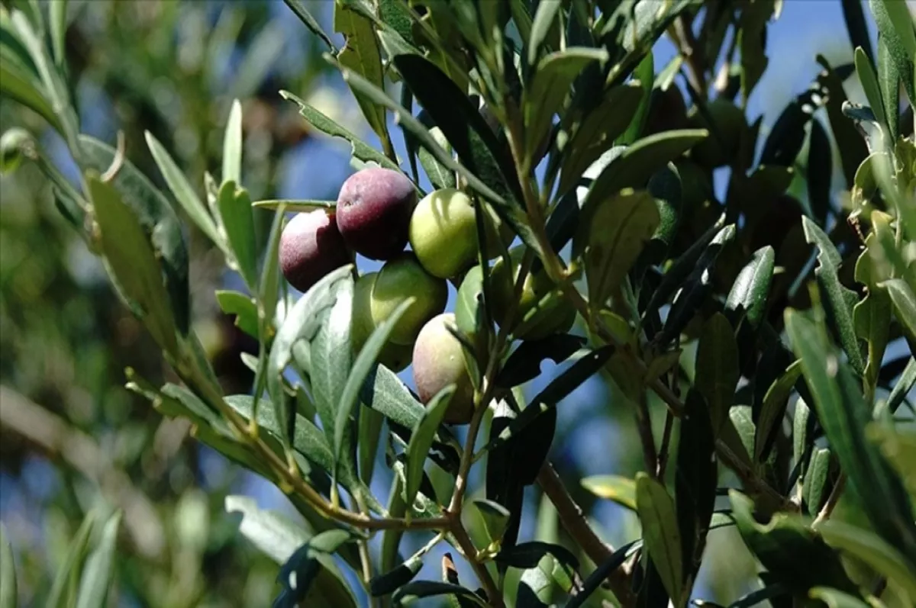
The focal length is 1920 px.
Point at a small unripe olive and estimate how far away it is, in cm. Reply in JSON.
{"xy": [443, 368], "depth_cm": 38.4}
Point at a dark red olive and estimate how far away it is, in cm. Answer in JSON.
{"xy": [375, 211], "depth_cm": 39.9}
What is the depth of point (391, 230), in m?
0.404
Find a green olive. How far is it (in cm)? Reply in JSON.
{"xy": [400, 291], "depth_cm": 39.9}
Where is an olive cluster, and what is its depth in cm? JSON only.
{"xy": [417, 275], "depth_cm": 40.1}
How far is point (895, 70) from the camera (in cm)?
41.0
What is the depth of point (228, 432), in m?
0.352
